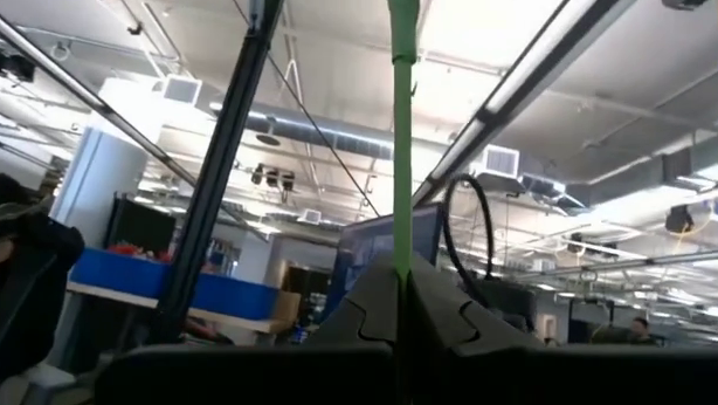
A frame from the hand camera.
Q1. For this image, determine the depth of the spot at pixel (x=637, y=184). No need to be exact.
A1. 3.1 m

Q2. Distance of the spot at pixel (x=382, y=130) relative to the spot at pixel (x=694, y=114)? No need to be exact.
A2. 2.3 m

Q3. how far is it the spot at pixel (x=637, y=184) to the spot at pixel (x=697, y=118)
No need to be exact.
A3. 0.6 m

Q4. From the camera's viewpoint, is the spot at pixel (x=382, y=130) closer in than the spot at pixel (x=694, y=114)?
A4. no

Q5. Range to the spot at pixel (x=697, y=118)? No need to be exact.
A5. 2.6 m

